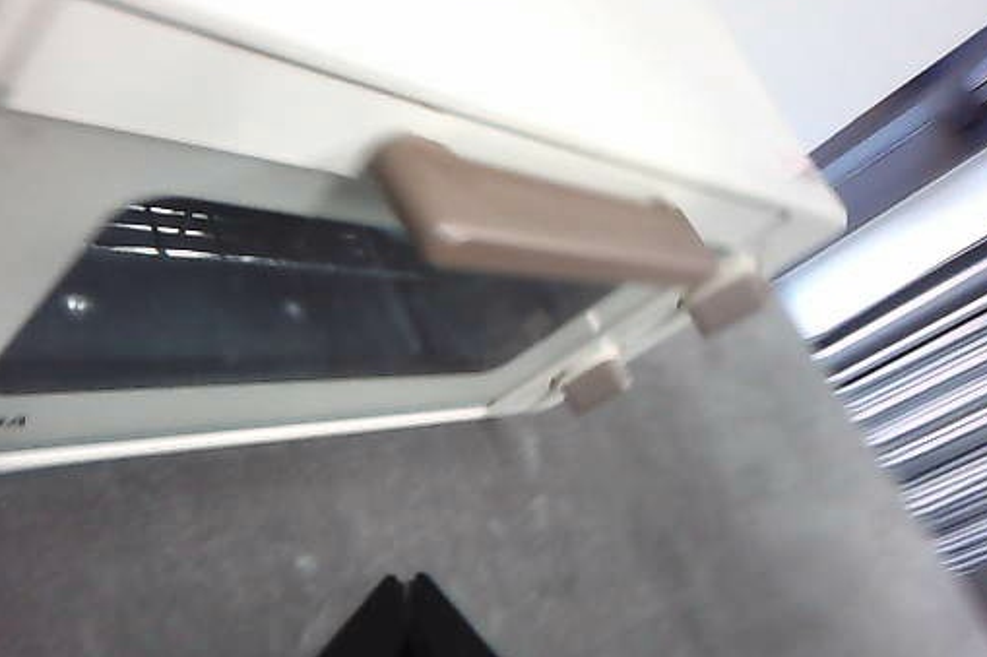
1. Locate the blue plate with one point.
I can't find the blue plate in this picture.
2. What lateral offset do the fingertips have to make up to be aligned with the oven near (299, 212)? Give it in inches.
About 1.0 inches left.
